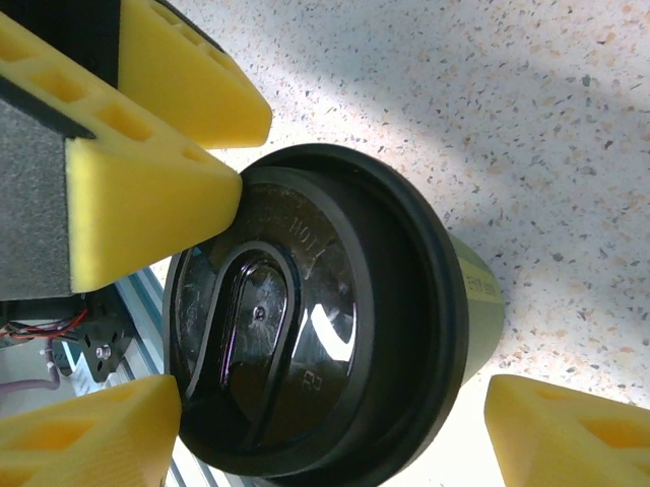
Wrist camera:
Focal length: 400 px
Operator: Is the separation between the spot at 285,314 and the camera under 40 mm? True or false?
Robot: false
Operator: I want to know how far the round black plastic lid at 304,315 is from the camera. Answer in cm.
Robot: Looks like 8.3 cm.
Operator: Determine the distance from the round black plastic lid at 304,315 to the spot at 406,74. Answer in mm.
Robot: Looks like 177 mm.
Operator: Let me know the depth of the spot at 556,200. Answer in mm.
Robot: The camera is 165 mm from the spot at 556,200.
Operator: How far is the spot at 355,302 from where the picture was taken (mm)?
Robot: 74 mm from the camera.
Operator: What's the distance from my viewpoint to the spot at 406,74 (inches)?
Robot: The camera is 8.4 in from the spot at 406,74.
